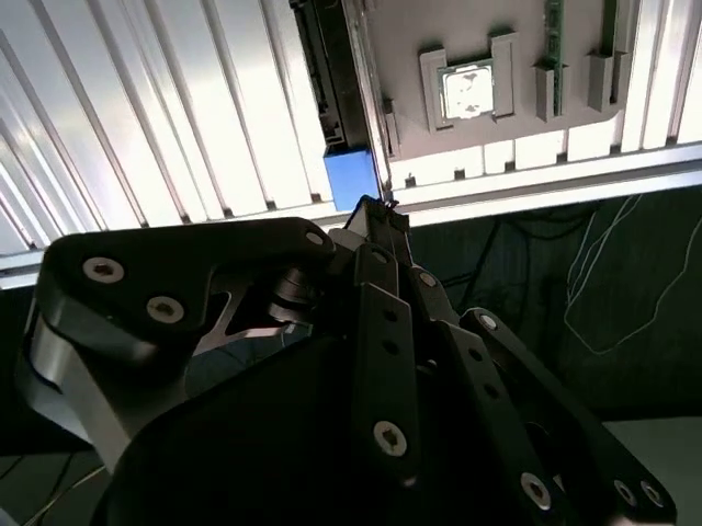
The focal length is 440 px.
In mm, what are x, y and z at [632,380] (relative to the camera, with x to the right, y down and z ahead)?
(982, 416, 1490)

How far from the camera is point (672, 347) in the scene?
4.632 feet

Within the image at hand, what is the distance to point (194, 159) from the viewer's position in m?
0.35

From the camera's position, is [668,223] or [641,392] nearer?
[668,223]

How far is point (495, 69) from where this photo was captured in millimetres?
289

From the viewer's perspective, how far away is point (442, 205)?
361 millimetres

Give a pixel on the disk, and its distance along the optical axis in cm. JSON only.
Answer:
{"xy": [350, 174], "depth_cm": 18.6}

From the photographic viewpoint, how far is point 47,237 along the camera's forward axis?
0.39 m

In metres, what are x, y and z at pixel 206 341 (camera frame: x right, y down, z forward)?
(-0.030, 0.017, 0.093)

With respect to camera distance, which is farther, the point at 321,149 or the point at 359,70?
the point at 321,149

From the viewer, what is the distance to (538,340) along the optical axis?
1.42 meters

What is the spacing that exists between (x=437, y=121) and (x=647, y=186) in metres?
0.18

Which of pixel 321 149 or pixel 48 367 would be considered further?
pixel 321 149

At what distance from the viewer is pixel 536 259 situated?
4.146ft

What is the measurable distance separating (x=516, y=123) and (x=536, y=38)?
55 millimetres

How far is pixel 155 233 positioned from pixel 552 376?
9.8cm

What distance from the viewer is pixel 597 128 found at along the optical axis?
32.1 cm

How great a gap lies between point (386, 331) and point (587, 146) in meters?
0.31

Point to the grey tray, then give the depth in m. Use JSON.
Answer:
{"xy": [461, 27], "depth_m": 0.285}
